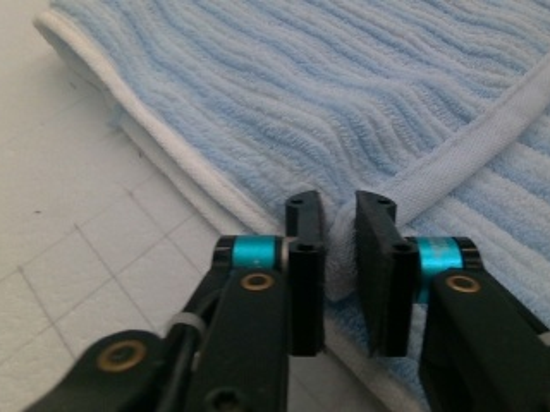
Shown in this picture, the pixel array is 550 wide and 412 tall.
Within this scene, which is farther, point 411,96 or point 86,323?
point 411,96

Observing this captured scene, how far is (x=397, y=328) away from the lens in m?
0.076

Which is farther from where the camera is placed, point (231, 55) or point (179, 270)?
point (231, 55)

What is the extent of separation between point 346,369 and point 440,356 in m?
0.036

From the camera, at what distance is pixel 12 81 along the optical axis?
6.78 inches

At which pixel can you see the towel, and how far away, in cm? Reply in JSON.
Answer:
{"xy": [298, 95], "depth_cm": 14.7}

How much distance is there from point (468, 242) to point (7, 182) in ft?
0.499

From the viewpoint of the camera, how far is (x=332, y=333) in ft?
0.296

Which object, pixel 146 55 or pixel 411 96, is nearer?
pixel 411 96

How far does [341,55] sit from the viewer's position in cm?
16.1

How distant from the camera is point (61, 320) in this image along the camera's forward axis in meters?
0.110

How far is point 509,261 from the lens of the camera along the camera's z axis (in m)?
0.105

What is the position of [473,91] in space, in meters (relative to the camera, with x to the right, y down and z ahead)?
(0.080, -0.046, 0.145)

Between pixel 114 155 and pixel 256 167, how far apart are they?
6.1 cm

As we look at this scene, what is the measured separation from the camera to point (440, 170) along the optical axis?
10.9 centimetres

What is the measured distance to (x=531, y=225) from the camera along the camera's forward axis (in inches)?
4.35

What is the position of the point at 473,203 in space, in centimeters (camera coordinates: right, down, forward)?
(6.1, -0.1, 10.9)

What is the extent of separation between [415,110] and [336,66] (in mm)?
40
